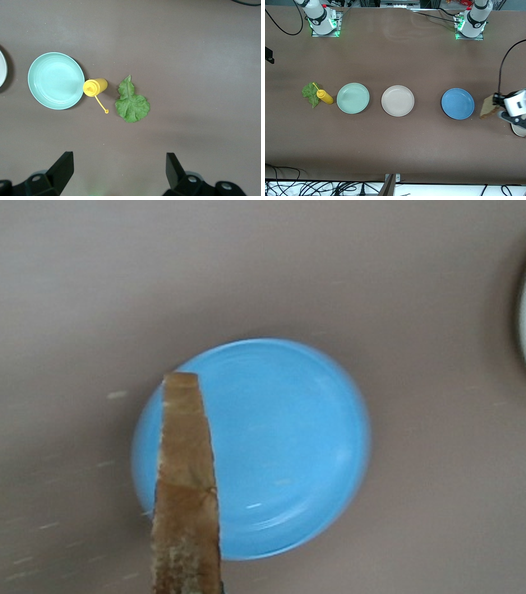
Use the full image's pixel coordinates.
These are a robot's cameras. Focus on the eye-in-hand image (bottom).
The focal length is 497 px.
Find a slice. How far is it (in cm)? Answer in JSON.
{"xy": [188, 517], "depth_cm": 12.9}
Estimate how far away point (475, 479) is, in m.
0.50
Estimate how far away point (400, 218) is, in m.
0.41
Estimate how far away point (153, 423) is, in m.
0.40
